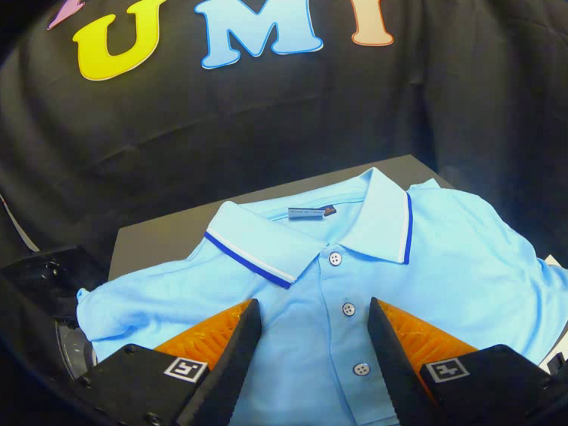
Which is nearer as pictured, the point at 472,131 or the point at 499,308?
the point at 499,308

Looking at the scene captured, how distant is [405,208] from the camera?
0.176 metres

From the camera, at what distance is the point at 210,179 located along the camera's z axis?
77.6 centimetres

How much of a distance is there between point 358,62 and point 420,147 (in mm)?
450

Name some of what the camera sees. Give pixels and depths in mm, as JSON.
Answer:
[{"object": "dark table", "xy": [163, 235], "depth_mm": 208}]

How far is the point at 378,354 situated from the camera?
0.097 meters

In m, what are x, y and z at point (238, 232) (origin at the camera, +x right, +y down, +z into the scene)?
(-0.035, 0.018, 0.188)

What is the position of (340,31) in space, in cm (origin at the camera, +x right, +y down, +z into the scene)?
(14.5, -65.0, 54.5)

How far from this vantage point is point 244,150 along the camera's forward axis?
2.460 feet

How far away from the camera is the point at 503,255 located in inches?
4.91

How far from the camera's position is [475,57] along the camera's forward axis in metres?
0.454

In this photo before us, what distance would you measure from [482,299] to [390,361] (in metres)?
0.086

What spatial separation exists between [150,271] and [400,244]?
191 mm

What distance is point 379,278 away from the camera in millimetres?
143

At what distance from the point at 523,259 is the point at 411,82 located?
0.886 meters

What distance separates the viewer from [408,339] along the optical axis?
8.5 centimetres

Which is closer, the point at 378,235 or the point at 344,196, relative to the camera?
the point at 378,235

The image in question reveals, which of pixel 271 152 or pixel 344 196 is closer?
pixel 344 196
